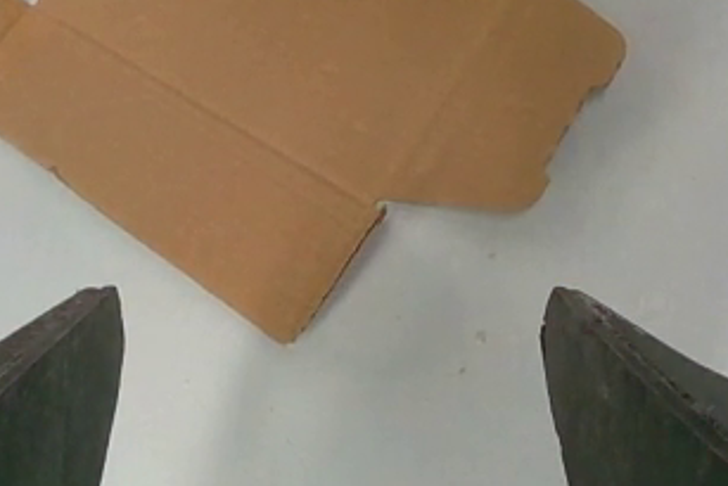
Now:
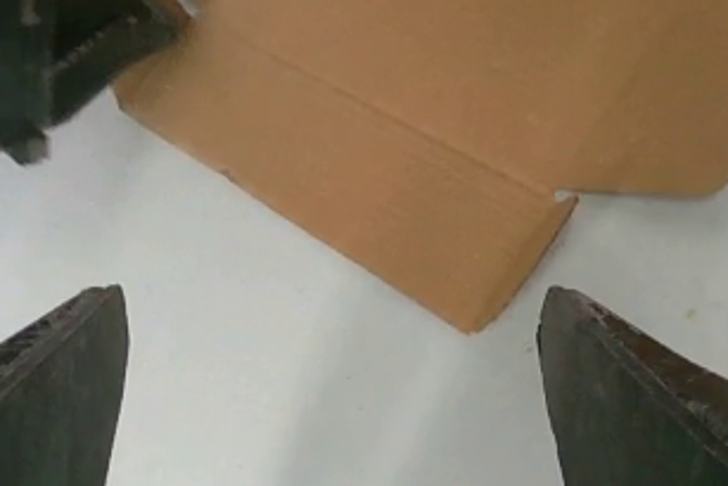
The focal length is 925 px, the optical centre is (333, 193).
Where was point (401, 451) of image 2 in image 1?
out of view
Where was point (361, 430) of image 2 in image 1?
[288, 465]
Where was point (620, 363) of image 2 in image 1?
on the gripper
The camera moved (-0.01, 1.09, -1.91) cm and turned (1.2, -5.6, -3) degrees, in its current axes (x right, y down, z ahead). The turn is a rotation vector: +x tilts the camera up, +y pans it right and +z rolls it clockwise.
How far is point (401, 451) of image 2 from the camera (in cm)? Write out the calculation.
Same point in image 1: out of view, so can't triangulate
Depth by eye ≈ 27.2 cm
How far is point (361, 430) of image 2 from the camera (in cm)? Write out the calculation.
Same point in image 1: (288, 465)
Lens distortion: small
With the camera's turn undone = (288, 465) rotated by (-1.2, 5.6, 3) degrees = (364, 486)
Shift in y = 486 − 430 = 56 px
Pixels from centre = 486 − 193 = 293 px
Depth = (focal length × move down − pixels from centre × move ahead) ÷ shift = (925 × 1.09 − 293 × (-1.91)) ÷ 56 = (1008.25 − (-559.63)) ÷ 56 = 1567.88 ÷ 56 = 28.0 cm
